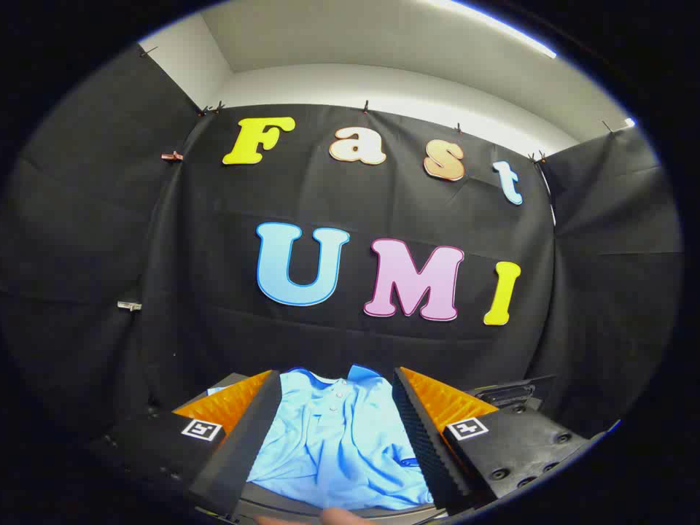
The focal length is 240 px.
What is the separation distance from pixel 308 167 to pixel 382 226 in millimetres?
411

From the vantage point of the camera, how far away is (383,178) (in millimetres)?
916

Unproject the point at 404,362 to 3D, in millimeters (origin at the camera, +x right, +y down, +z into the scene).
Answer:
(204, 416, 792)

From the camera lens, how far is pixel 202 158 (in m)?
0.873

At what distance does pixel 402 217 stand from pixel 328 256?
332 mm

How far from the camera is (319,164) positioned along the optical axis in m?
0.905

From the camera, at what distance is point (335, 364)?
0.783 metres

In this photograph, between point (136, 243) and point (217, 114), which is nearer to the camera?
point (136, 243)

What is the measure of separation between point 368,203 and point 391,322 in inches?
20.49

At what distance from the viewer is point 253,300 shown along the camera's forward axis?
812 mm

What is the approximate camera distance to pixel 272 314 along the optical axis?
80.8 centimetres

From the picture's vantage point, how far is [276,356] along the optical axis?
0.781 m

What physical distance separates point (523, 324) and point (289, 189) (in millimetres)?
1210

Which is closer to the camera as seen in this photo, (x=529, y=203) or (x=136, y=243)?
(x=136, y=243)

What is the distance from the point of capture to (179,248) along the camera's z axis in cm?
82.4

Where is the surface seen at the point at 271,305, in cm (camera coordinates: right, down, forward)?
(-28.1, 17.7, 81.2)

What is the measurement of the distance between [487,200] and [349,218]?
2.142 ft

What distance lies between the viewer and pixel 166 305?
2.550 ft

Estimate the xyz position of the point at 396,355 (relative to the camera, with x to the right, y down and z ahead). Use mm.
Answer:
(172, 385, 798)

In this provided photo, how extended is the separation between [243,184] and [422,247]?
0.775m
